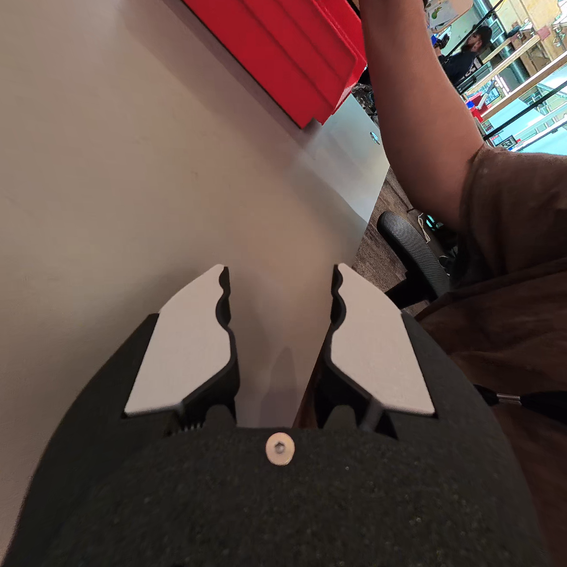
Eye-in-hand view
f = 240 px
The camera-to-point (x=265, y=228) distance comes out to 22.7 cm.
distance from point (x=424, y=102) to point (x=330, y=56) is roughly 12.7 cm
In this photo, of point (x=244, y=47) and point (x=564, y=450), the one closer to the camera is point (x=564, y=450).
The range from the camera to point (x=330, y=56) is 27.0 cm.
